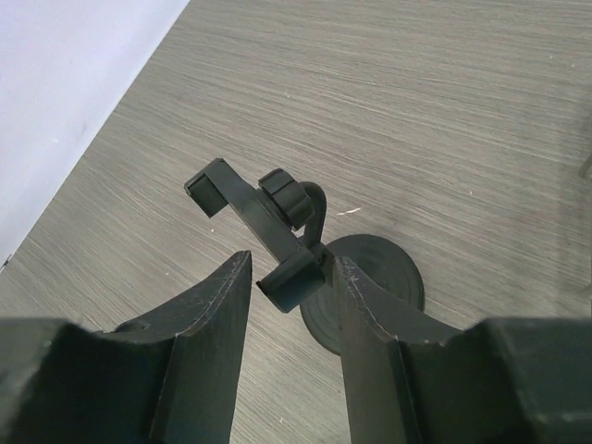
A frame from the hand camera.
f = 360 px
(1) is point x=502, y=98 more distant from the lens than point x=529, y=343
Yes or no?
Solution: Yes
(2) What's the z-distance of point x=189, y=184 from the camera? Give it in mm.
Solution: About 170 mm
(3) Looking at this photo, would you say point x=397, y=203 is nearer to the camera than point x=104, y=98? Yes or no?
Solution: Yes
(4) Depth estimate for point x=346, y=183, please. Give it in mm.
Solution: About 374 mm
(5) Point x=298, y=84 — depth? Give it in mm.
Solution: About 442 mm
(6) Report the point-to-point distance between point x=502, y=98 and point x=346, y=183. Give it in mm.
Solution: About 169 mm
